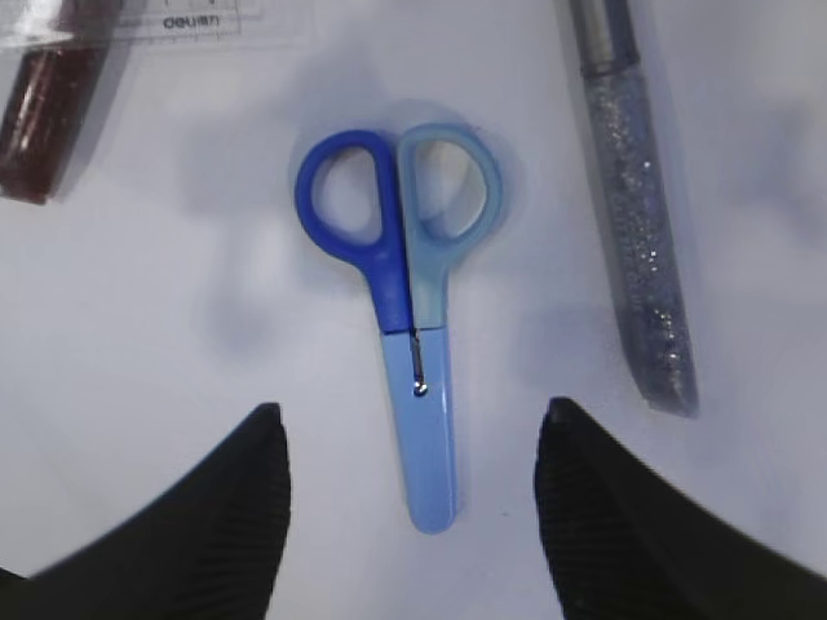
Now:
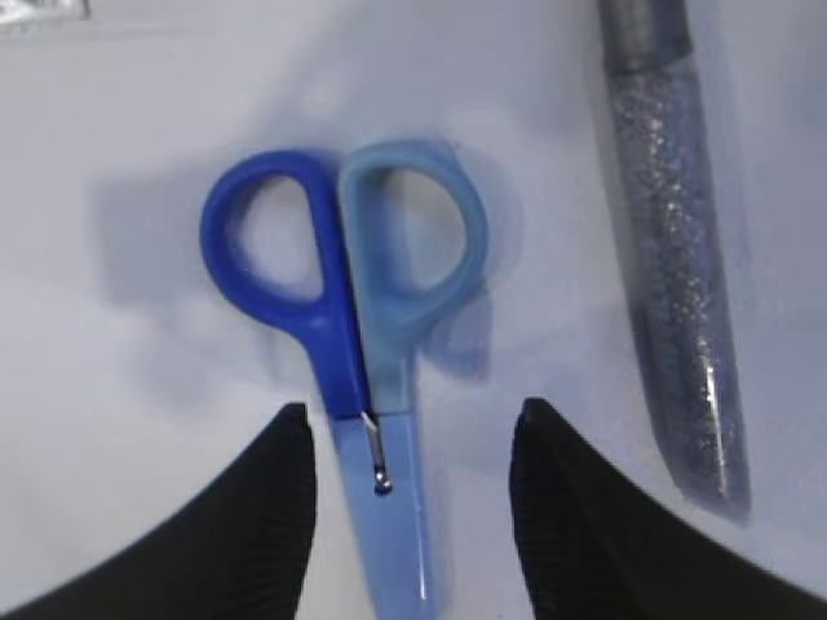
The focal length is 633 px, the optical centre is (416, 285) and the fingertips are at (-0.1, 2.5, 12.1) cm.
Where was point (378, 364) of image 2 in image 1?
[420, 289]
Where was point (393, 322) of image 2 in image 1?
[432, 256]
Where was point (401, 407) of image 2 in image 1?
[436, 323]
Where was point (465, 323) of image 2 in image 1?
[484, 263]
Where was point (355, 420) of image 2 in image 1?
[401, 334]
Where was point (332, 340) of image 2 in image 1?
[387, 270]
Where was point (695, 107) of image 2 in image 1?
[644, 99]
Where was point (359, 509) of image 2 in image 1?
[400, 409]
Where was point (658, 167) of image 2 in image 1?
[620, 139]
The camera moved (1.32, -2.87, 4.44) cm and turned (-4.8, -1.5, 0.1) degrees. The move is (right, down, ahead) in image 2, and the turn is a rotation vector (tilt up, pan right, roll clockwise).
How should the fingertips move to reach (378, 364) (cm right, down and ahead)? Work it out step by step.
In image 1: (420, 289)
Lens distortion: small
Without the rotation = (420, 289) rotated by (4.8, 1.5, -0.1) degrees = (437, 236)
Shift in y = 236 - 364 = -128 px
Pixels from centre = 236 - 285 = -49 px
Depth = (focal length * move down - pixels from centre * move ahead) / shift = (633 * (-2.87) - (-49) * 4.44) / (-128) = (-1816.71 - (-217.56)) / (-128) = -1599.15 / (-128) = 12.5 cm
Right of the camera = (x - centre x) * depth / focal length = (378 - 416) * 12.5 / 633 = -0.8 cm
Down from the camera = (y - centre y) * depth / focal length = (364 - 285) * 12.5 / 633 = 1.6 cm
From the fingertips = (right, down, depth) - fingertips = (-0.8, 1.6, 12.5) - (-0.1, 2.5, 12.1) = (-0.7, -0.9, 0.4) cm
Would the fingertips close on that exact spot? maybe
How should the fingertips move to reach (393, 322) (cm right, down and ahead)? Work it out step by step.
In image 1: (432, 256)
Lens distortion: small
Without the rotation = (432, 256) rotated by (4.8, 1.5, -0.1) degrees = (449, 202)
Shift in y = 202 - 322 = -120 px
Pixels from centre = 202 - 285 = -83 px
Depth = (focal length * move down - pixels from centre * move ahead) / shift = (633 * (-2.87) - (-83) * 4.44) / (-120) = (-1816.71 - (-368.52)) / (-120) = -1448.19 / (-120) = 12.1 cm
Right of the camera = (x - centre x) * depth / focal length = (393 - 416) * 12.1 / 633 = -0.4 cm
Down from the camera = (y - centre y) * depth / focal length = (322 - 285) * 12.1 / 633 = 0.7 cm
From the fingertips = (right, down, depth) - fingertips = (-0.4, 0.7, 12.1) - (-0.1, 2.5, 12.1) = (-0.3, -1.8, 0.0) cm
Would the fingertips close on that exact spot? maybe
